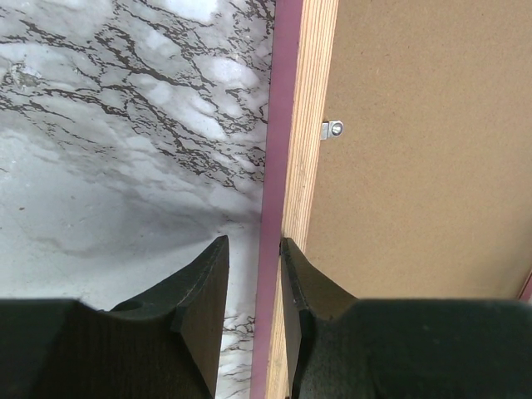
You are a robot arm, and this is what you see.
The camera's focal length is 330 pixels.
1. sideways offset the brown backing board at (x=421, y=207) vs gripper
Give it in inches. Positive means right.
+4.3
2. Give the along-axis distance from the fingertip plane to the brown backing board at (x=421, y=207). Give it in inches.
2.2
